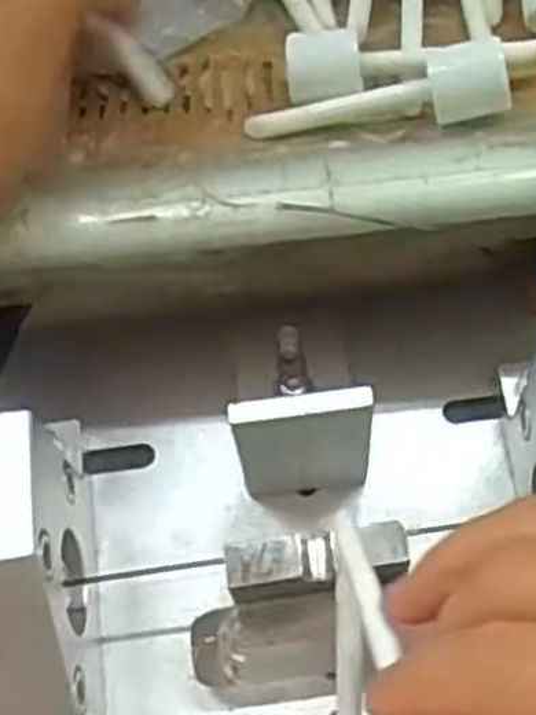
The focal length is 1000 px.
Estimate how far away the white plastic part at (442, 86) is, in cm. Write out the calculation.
Edge pixels: (244, 132), (507, 71)
Real size ≈ 7.6 cm
Size in pixels = √((507 - 244)² + (132 - 71)²) = 270 px
Distance from the camera = focal length × real size / size in pixels = 1000 × 7.6 / 270 = 28.1 cm
